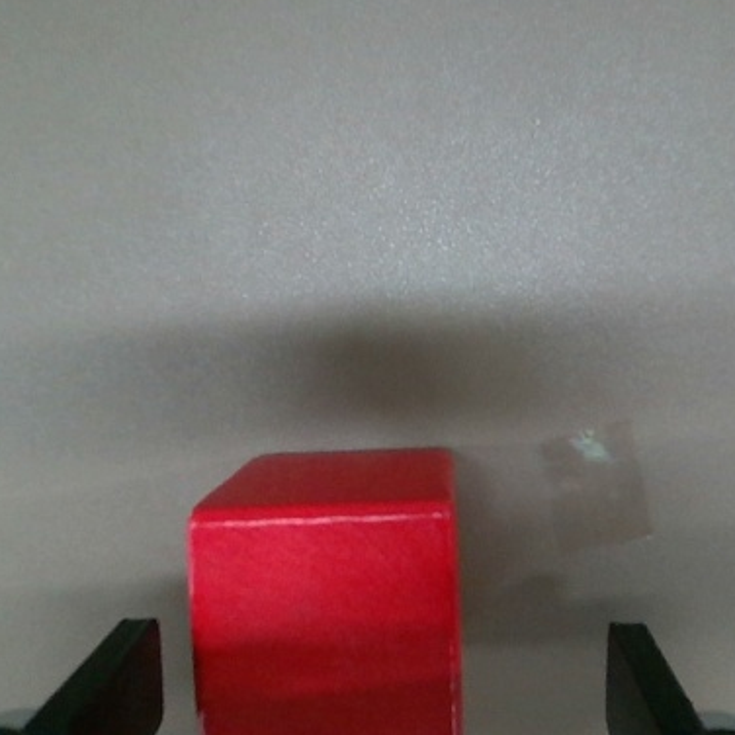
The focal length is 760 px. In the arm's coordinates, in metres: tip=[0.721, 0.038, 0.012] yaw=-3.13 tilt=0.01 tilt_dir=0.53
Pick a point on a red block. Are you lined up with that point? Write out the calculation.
Red block: at (321, 554)
Where the gripper would land: (386, 639)
Gap right in the image: about -0.008 m
Gap up in the image: about 0.031 m
Image right, in the arm's axes = (cos(yaw), sin(yaw)) = (cos(-3.13), sin(-3.13)) = (-1.000, -0.012)
Image up, in the arm's axes = (-sin(yaw), cos(yaw)) = (0.012, -1.000)
Move = gap right * image right + gap up * image up = -0.008 * (-1.000, -0.012) + 0.031 * (0.012, -1.000) = (0.008, -0.031) m
Target = tip + move = (0.721, 0.038) + (0.008, -0.031) = (0.729, 0.007) m
Distance to move = sqrt(0.008^2 + (-0.031)^2) = 0.032 m
Lined up (within 0.02 m)? 0.032 >= 0.02, so no
